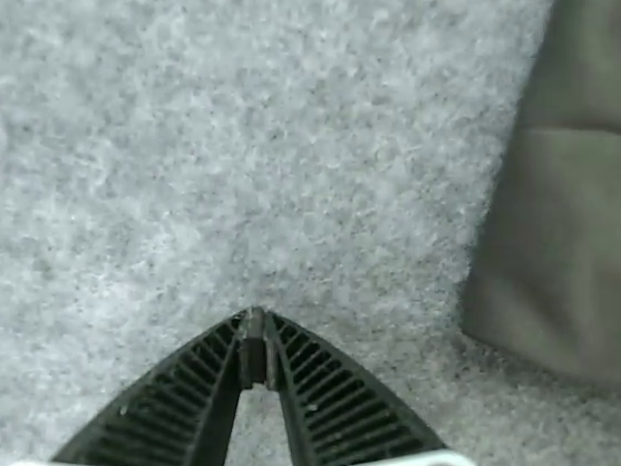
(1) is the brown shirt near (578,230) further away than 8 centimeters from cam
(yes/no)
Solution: yes
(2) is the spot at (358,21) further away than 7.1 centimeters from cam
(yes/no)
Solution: yes
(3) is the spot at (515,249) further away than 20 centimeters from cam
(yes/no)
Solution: no
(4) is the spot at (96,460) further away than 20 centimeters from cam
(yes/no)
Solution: no
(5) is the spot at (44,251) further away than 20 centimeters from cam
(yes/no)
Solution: no
